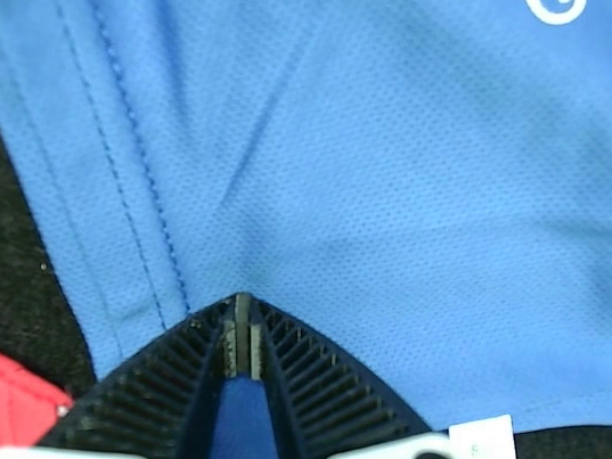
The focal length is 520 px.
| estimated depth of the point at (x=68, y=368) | 125 mm |
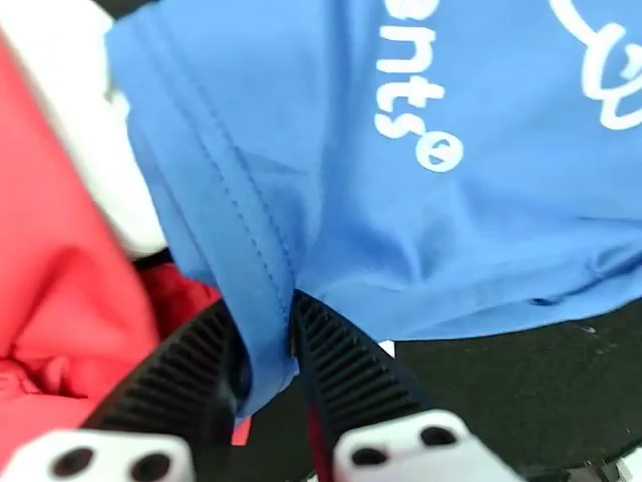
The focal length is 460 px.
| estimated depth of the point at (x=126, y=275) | 134 mm |
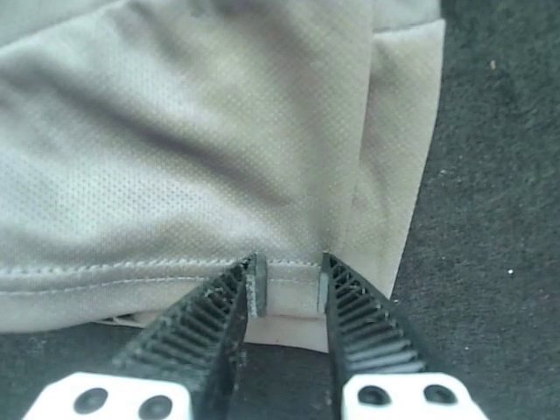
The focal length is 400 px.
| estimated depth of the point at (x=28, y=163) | 126 mm |
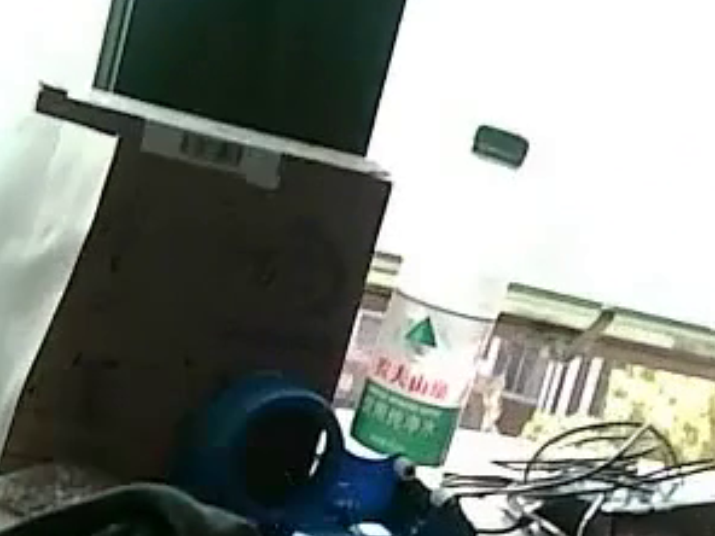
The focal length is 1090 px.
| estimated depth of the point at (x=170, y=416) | 613 mm |
